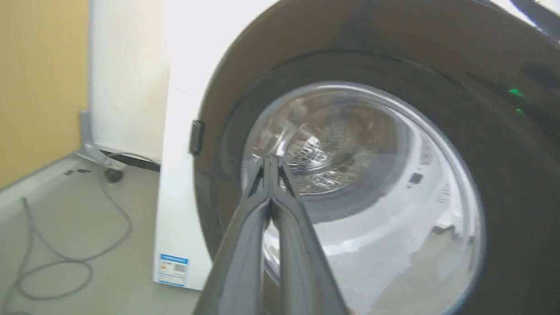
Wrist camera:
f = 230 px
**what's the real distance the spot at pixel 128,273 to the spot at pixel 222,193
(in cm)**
45.3 centimetres

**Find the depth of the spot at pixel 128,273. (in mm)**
618 millimetres

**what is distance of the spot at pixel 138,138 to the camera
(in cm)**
98.1 centimetres

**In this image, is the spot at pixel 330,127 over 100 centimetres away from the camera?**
No

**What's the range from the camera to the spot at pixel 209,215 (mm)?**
439 millimetres

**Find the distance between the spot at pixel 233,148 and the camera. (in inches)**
15.8 inches

